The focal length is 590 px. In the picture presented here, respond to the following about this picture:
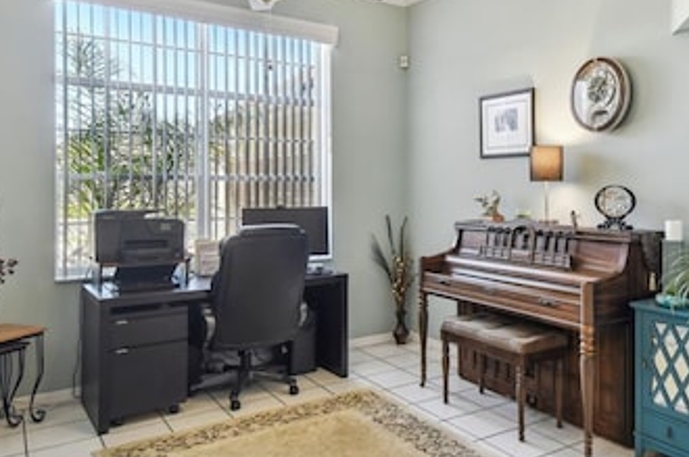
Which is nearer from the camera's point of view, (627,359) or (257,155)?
(627,359)

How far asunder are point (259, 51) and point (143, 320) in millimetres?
2304

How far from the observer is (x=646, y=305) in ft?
9.02

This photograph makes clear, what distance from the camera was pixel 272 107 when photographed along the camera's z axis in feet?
16.1

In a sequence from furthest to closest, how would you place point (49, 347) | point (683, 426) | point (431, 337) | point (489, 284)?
point (431, 337)
point (49, 347)
point (489, 284)
point (683, 426)

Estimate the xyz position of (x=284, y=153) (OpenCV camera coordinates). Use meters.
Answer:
(-0.45, -0.62, 4.97)

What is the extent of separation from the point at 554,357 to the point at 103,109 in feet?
11.0

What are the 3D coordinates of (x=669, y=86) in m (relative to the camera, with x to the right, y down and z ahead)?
(1.78, -0.78, 2.98)

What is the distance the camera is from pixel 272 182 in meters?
4.93

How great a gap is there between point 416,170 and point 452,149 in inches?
21.8

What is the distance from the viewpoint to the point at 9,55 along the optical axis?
13.2 feet

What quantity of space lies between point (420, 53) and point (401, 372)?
2739mm

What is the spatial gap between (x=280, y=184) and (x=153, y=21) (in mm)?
1495

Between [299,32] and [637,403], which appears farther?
[299,32]

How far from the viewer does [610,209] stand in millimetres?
3293

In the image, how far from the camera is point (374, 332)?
5346mm

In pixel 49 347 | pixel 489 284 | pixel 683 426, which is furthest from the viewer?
pixel 49 347

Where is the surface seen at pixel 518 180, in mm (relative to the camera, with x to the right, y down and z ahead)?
(1261, -345, 4087)

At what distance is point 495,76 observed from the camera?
14.0 feet

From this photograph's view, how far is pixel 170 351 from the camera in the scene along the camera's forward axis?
3.80m

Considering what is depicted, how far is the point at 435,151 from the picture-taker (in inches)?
197

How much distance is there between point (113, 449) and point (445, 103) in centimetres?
334
